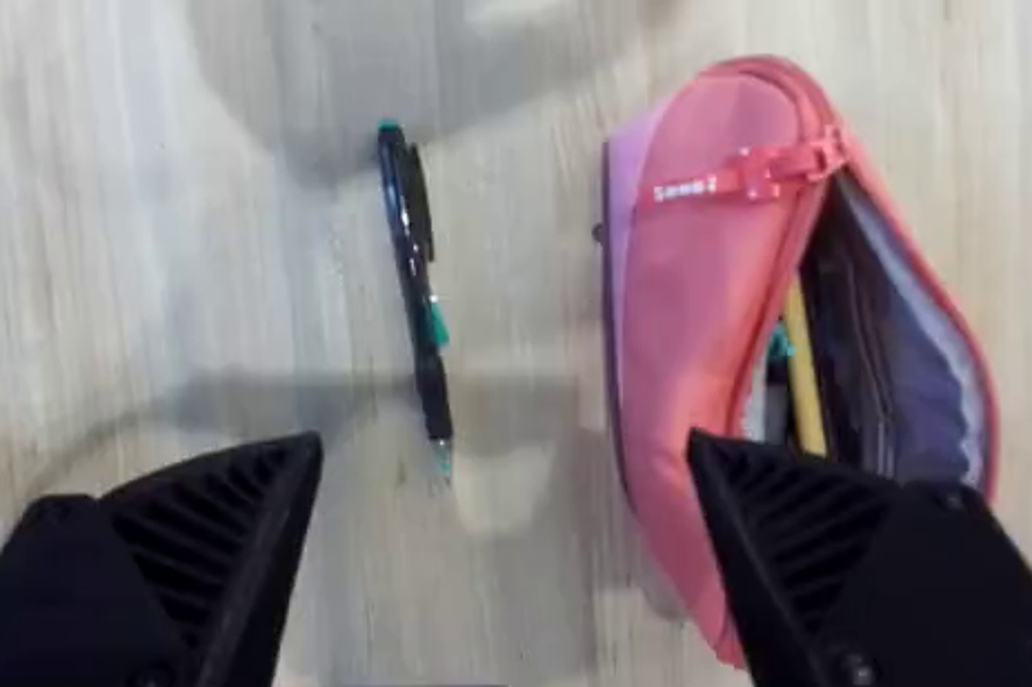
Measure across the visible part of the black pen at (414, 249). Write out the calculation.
Real size: about 14.3 cm
Edge pixels: (393, 123), (451, 468)
Size in the image = sqrt((451 - 393)^2 + (468 - 123)^2) = 350 px
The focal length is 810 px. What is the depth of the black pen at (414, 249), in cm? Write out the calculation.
Distance from the camera = focal length * real size / size in the image = 810 * 14.3 / 350 = 33.1 cm
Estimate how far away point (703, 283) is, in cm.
29.0
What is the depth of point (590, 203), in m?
0.350
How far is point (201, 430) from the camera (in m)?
0.327
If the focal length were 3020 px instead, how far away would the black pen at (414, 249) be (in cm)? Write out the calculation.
Distance from the camera = focal length * real size / size in the image = 3020 * 14.3 / 350 = 123.4 cm
